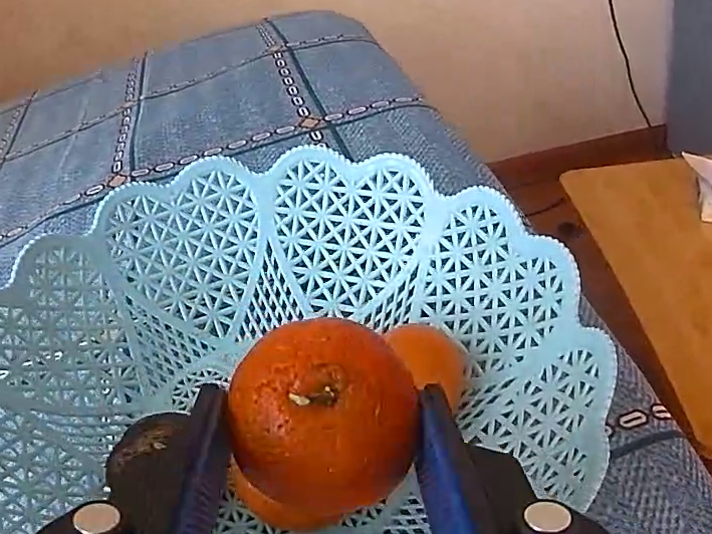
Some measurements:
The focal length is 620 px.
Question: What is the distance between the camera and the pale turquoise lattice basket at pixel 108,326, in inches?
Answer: Approximately 9.5 inches.

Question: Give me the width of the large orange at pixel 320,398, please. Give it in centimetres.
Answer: Approximately 3.4 centimetres.

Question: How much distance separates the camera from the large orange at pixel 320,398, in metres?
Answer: Approximately 0.104 metres.

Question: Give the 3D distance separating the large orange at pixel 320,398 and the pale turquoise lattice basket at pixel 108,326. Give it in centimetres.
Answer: Approximately 16.1 centimetres.

